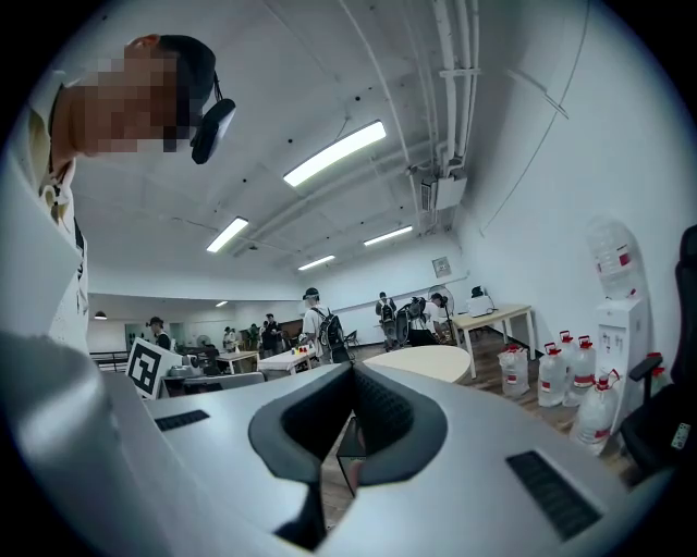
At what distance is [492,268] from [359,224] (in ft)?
11.94

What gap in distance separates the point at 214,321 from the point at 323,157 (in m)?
8.61

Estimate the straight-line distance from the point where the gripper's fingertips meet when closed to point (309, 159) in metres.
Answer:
2.21

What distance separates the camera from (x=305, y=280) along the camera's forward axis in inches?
280.19

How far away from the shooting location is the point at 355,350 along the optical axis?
5.75 m

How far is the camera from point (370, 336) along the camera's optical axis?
234.90 inches

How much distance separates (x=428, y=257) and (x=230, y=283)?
6420 mm

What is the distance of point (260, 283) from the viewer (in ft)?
17.24

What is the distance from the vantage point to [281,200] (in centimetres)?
322.5

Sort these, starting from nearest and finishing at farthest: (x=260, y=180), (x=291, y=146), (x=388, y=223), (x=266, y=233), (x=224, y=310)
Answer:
(x=291, y=146) → (x=260, y=180) → (x=266, y=233) → (x=388, y=223) → (x=224, y=310)

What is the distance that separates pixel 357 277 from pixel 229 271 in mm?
4396

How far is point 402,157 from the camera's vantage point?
8.424 ft

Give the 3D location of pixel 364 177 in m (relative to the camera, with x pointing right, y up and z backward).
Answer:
(0.283, 2.105, -2.931)

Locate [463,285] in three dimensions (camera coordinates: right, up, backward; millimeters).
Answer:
(3777, -93, -4811)

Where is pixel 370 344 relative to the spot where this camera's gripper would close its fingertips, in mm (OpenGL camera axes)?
(790, -2284, -5831)

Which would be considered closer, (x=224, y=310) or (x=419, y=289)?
(x=419, y=289)

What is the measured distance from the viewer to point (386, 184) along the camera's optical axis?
325.9 centimetres

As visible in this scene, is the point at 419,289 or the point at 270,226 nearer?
the point at 270,226

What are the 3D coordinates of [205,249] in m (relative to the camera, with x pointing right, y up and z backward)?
(-4.041, 0.927, -3.626)

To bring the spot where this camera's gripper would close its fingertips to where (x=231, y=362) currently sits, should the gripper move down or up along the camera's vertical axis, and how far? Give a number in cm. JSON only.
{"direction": "down", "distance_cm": 188.3}

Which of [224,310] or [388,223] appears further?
[224,310]

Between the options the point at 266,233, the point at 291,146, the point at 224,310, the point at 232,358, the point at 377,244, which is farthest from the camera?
the point at 224,310

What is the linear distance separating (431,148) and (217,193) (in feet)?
13.20

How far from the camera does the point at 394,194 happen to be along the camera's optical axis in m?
3.66

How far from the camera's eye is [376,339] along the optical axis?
19.258 feet

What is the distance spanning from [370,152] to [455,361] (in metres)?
3.30

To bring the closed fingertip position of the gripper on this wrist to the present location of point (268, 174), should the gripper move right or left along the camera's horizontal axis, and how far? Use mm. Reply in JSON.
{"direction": "left", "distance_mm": 1494}
